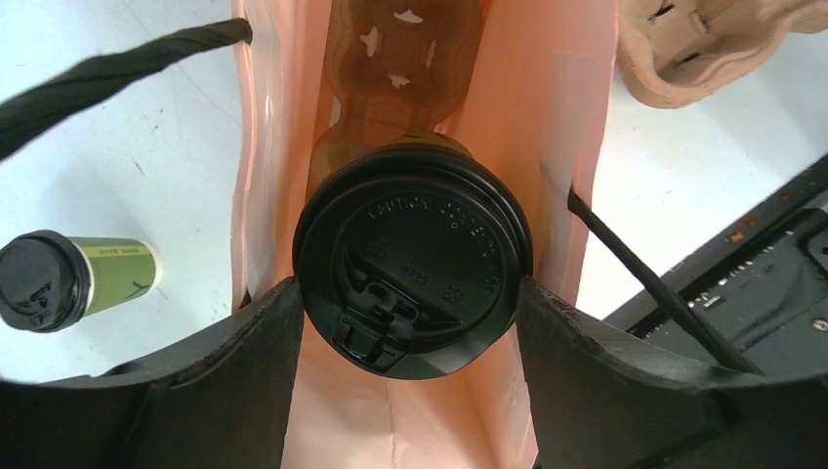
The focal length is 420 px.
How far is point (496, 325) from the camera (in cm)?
14.3
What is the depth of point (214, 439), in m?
0.077
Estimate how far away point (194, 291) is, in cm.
46.2
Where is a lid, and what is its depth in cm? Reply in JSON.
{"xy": [412, 244], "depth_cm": 13.7}
